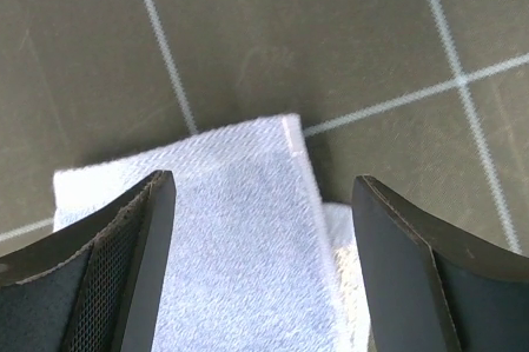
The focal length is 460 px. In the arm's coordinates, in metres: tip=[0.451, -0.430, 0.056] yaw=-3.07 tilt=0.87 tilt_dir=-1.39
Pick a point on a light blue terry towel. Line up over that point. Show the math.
Light blue terry towel: pixel (252, 334)
Where the gripper would land: (273, 176)
Gap right in the picture ≈ -0.009 m
Gap up in the picture ≈ -0.065 m
Picture right, in the arm's axes = (cos(yaw), sin(yaw)) = (cos(-3.07), sin(-3.07)) = (-0.997, -0.072)
Picture up, in the arm's axes = (-sin(yaw), cos(yaw)) = (0.072, -0.997)
Move = gap right × picture right + gap up × picture up = -0.009 × (-0.997, -0.072) + (-0.065) × (0.072, -0.997) = (0.004, 0.065) m
Goal = tip + move = (0.451, -0.430) + (0.004, 0.065) = (0.455, -0.365) m
Distance to move = √(0.004² + 0.065²) = 0.065 m
Lined up before the move (within 0.02 m)? 0.065 ≥ 0.02, so no
